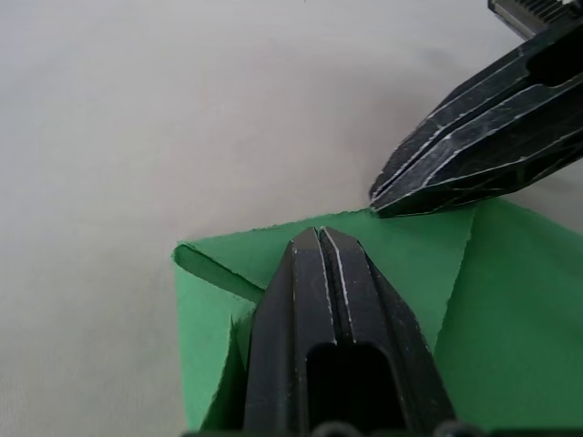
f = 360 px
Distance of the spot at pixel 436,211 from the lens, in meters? Roughly 0.108 m
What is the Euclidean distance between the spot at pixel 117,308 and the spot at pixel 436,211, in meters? Roughly 0.097 m
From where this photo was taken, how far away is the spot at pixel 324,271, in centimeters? Roughly 6.8 cm
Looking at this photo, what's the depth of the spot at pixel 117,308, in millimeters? Roughly 101 mm
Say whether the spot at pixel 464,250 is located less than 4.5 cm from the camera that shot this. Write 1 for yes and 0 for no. 0
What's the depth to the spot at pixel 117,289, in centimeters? Roughly 10.4 cm
